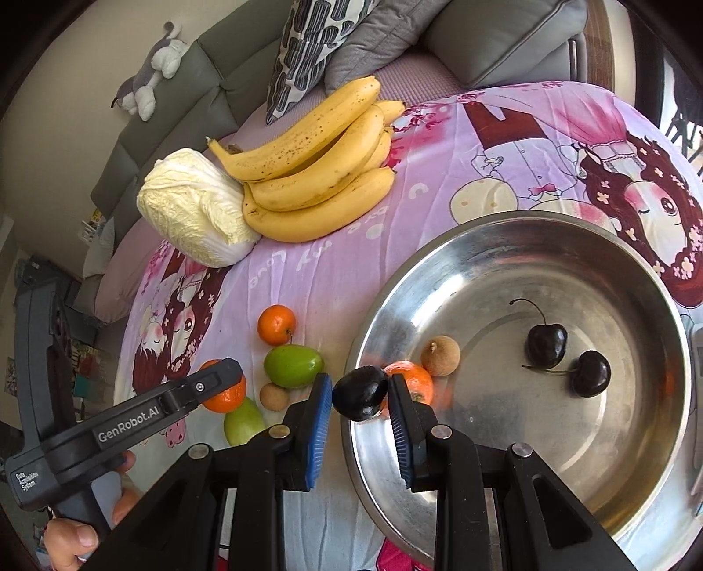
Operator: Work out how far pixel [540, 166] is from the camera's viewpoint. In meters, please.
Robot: 0.18 meters
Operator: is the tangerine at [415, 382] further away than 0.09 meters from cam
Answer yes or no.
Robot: yes
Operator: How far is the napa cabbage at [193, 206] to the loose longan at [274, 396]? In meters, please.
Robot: 0.20 meters
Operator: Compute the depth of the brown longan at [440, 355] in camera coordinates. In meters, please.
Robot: 0.15 meters
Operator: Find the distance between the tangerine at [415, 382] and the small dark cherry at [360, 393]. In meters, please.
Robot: 0.04 meters
